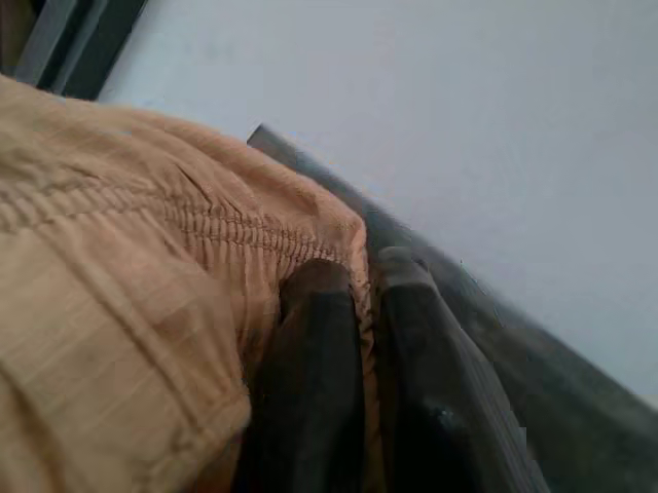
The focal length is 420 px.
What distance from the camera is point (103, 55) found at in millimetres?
540

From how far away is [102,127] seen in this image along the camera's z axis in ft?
0.26

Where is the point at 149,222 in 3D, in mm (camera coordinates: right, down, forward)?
(-30, -3, 69)

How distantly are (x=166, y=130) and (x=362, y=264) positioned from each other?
0.173 ft

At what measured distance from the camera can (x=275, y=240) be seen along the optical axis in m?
0.09

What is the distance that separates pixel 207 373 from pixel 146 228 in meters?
0.03

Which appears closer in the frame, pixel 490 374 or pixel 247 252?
pixel 490 374

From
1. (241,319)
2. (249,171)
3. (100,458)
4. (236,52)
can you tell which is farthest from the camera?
(236,52)

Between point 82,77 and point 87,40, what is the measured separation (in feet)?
0.15

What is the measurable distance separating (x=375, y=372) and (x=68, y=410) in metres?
0.05

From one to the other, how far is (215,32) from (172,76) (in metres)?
0.08

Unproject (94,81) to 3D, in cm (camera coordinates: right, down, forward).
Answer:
(-31.5, -20.9, 55.1)

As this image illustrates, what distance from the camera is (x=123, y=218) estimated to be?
2.61 inches

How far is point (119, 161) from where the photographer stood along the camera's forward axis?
7.6cm

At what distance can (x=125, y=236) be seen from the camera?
0.06 meters

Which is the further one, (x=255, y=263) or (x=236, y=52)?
(x=236, y=52)

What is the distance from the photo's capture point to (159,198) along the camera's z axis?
7.6cm

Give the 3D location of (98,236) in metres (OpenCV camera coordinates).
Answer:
(-0.034, 0.000, 0.061)

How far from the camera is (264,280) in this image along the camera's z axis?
0.09m

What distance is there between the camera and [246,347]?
0.08 metres

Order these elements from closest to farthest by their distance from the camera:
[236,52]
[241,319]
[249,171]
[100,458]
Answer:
[100,458]
[241,319]
[249,171]
[236,52]

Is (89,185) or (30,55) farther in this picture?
(30,55)
